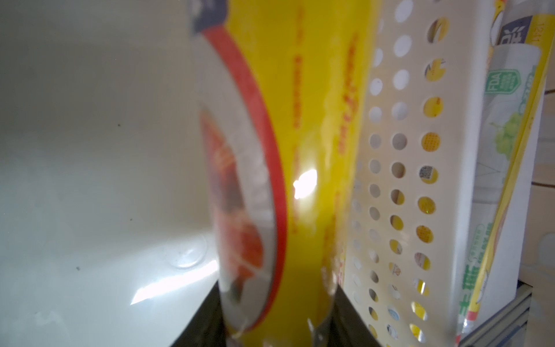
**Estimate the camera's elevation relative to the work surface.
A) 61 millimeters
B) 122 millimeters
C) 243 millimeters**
B

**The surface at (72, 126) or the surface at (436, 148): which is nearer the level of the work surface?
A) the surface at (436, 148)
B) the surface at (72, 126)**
B

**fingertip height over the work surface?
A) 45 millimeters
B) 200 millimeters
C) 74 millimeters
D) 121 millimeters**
A

